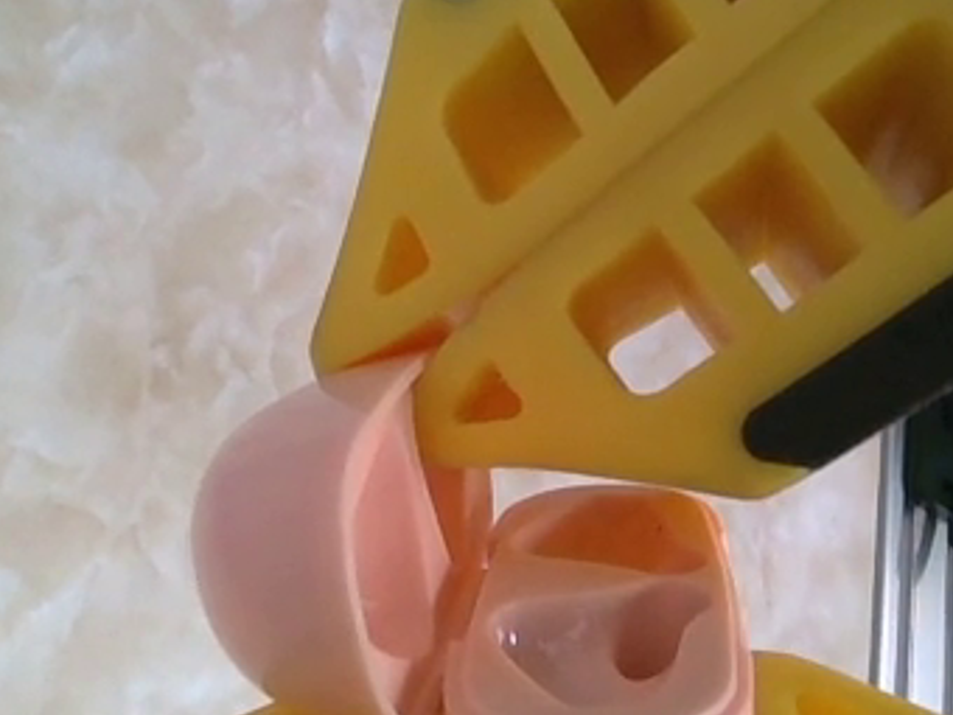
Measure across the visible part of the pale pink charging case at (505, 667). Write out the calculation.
Real size ≈ 3.2 cm
Edge pixels: (242, 667), (749, 667)
Size in pixels = 749 − 242 = 507 px
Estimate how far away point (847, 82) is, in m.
0.075
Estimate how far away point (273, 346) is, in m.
0.315
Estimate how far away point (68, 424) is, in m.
0.274
